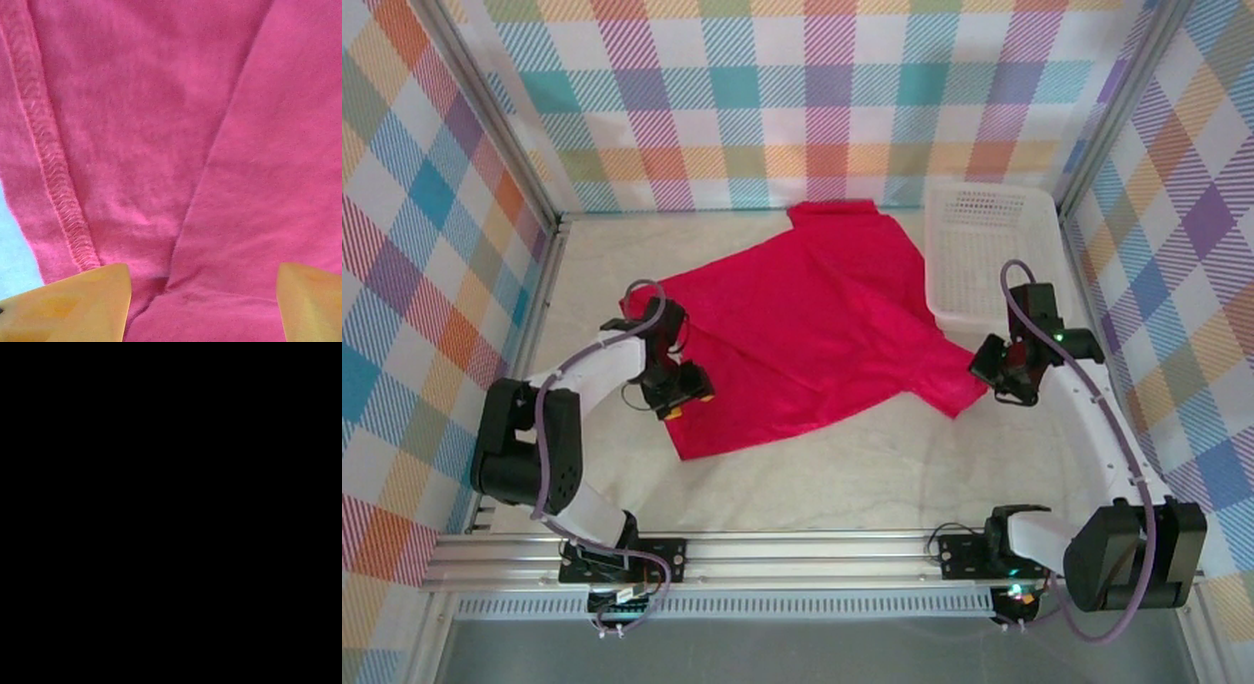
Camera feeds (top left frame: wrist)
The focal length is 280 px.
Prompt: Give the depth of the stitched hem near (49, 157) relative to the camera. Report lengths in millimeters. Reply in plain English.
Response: Somewhere near 88 mm.

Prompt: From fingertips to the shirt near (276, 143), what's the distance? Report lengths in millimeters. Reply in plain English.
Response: Close to 53 mm.

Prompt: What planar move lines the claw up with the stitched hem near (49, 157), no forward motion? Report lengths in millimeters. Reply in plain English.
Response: The offset is 49 mm left and 38 mm up.

